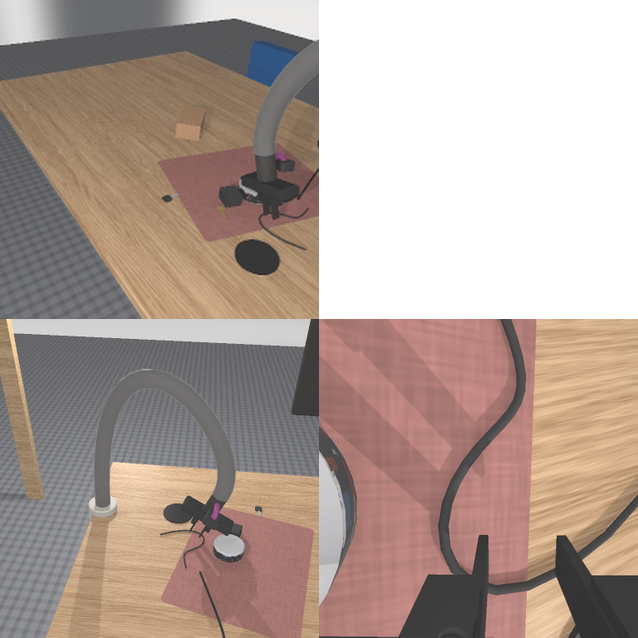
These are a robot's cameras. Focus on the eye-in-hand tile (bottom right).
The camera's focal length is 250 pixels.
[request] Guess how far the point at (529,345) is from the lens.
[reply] 11.5 centimeters
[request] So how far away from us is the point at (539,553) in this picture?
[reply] 12.9 centimeters
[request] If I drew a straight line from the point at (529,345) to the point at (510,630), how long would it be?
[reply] 14.1 centimeters
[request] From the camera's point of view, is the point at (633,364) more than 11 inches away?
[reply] nope
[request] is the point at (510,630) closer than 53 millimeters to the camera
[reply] nope
